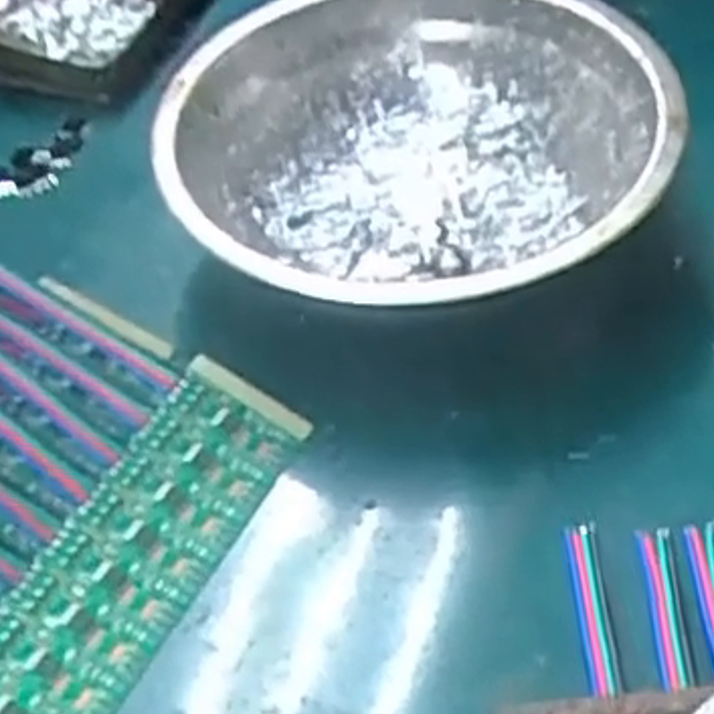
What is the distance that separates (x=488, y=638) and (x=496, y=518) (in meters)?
0.032

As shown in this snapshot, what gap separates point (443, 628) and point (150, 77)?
0.683ft

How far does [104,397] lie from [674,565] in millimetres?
131

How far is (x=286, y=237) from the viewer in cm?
34.4

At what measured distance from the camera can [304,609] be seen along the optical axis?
27.3 cm

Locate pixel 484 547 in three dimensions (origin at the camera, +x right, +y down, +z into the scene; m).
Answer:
(0.028, 0.041, 0.281)

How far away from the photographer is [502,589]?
273mm

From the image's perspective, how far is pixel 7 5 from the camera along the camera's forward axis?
0.420 m

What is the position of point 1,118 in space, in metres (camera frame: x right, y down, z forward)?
(-0.109, -0.073, 0.394)

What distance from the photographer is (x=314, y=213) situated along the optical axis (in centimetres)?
34.8

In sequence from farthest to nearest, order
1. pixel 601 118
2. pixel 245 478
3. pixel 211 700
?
pixel 601 118
pixel 245 478
pixel 211 700

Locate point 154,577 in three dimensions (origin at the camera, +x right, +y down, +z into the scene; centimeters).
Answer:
(-4.4, 4.8, 27.5)

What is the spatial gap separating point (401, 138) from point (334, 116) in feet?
0.077

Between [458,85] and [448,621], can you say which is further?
[458,85]

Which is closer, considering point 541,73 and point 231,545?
point 231,545

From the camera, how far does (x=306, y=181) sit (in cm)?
35.9

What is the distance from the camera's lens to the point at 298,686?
0.260 meters

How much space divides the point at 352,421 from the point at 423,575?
47mm

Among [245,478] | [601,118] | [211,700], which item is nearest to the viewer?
[211,700]

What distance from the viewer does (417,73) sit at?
0.371 metres

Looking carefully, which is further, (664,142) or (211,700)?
(664,142)

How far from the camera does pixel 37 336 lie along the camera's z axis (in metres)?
0.302

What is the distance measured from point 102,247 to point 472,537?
0.454 feet
